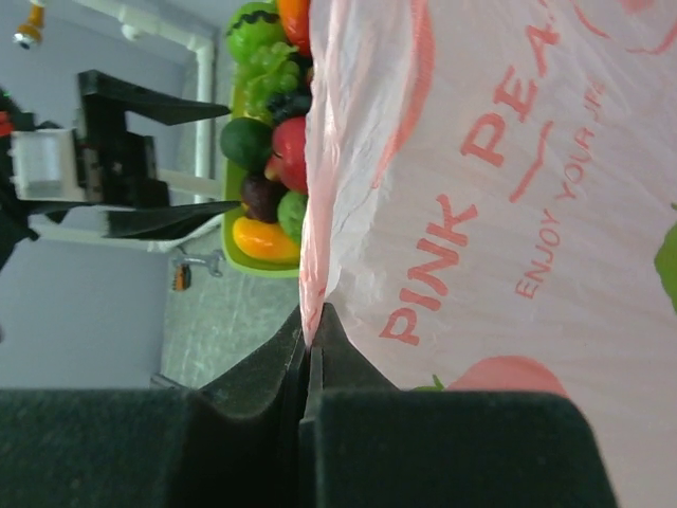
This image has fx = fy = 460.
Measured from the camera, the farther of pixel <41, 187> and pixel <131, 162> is pixel <131, 162>.
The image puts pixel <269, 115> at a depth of 530 millimeters.
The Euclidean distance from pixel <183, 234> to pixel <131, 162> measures 82 millimeters.
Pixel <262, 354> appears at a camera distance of 97 millimeters.
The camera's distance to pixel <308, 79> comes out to 503 millimeters.
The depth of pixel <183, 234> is 452 millimeters.
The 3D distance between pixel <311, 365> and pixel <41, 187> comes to 337 millimeters.
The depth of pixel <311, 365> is 90 millimeters.
